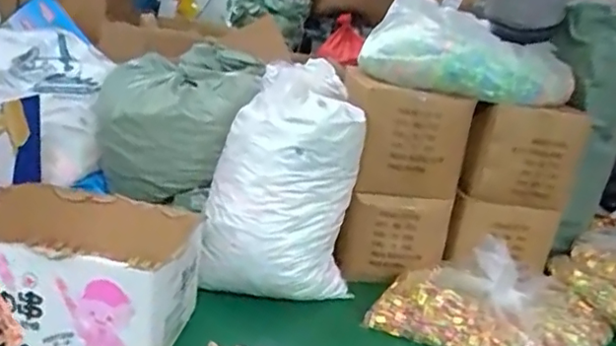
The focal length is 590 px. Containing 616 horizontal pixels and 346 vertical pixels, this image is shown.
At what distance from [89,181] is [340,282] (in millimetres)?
948

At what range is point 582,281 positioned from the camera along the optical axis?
228.3 centimetres

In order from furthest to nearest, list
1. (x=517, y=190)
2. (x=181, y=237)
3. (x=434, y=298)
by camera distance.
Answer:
(x=517, y=190), (x=434, y=298), (x=181, y=237)

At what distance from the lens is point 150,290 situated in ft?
4.46

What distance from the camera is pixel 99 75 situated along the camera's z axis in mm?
2151

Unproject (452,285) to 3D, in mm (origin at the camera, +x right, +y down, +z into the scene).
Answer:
(519, 403, 2104)

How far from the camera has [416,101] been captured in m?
1.93

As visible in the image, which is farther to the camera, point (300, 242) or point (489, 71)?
point (489, 71)

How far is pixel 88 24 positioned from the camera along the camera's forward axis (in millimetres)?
2407

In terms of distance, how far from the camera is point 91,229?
1.62 m

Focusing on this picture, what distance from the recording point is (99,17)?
2402 millimetres

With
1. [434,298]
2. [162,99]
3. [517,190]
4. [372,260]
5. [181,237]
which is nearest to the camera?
[181,237]

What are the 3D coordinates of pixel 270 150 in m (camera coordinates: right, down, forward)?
(-0.113, -0.069, 1.775)

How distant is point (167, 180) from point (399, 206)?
2.711ft

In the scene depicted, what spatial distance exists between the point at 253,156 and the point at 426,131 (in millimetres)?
613

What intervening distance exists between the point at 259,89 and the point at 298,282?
0.62m

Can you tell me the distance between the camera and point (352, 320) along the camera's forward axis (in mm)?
1961

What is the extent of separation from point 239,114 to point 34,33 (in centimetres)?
105.4

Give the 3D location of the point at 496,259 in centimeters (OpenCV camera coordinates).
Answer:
(66.5, 30.7, 207.6)

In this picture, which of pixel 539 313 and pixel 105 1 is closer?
pixel 539 313

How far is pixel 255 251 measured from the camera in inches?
69.05

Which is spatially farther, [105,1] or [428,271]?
[105,1]

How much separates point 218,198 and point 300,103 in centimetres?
38.3
